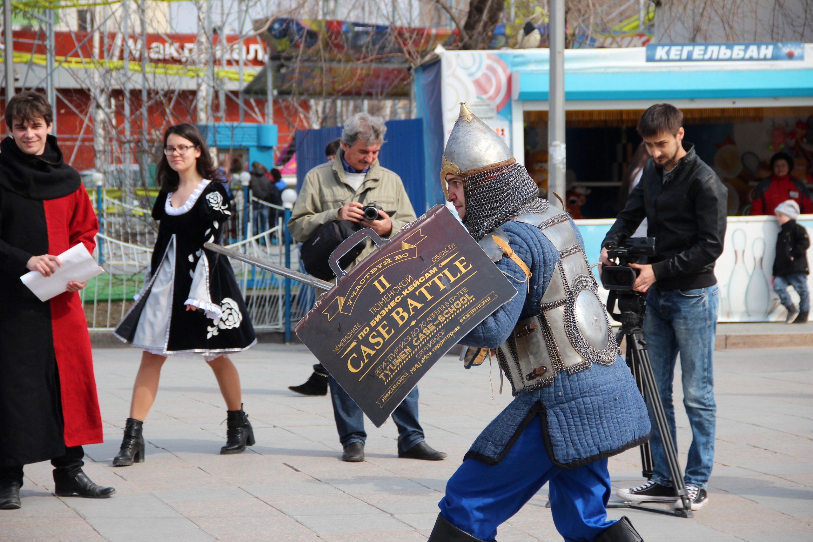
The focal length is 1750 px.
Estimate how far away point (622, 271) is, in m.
7.99
